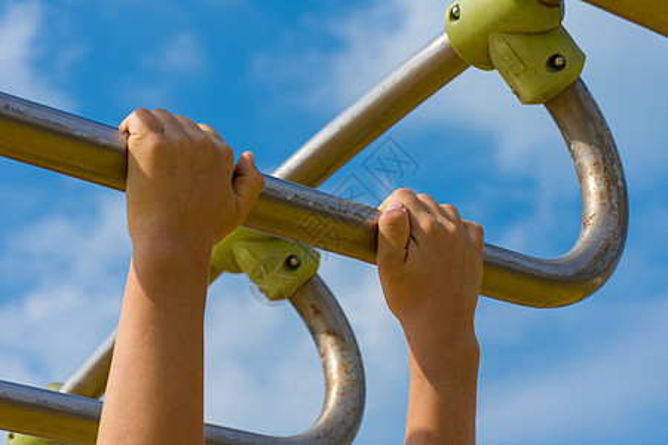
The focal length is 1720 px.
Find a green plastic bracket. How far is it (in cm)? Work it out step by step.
Location: (266, 261)
Edge pixels: (214, 251), (315, 272)
Size in the image = sqrt((315 - 214)^2 + (272 - 251)^2) = 103 px
Physical size: about 8.5 cm
Distance = focal length * physical size / size in the image = 1720 * 8.5 / 103 = 141.9 cm
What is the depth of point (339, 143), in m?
1.377
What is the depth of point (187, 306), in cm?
112.9
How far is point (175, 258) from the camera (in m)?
1.128
